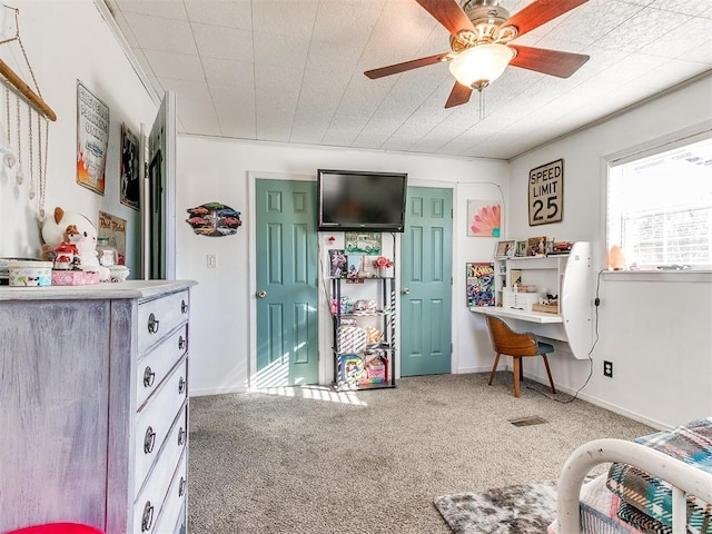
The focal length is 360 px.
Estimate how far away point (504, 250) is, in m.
3.90
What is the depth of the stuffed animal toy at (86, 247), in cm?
117.4
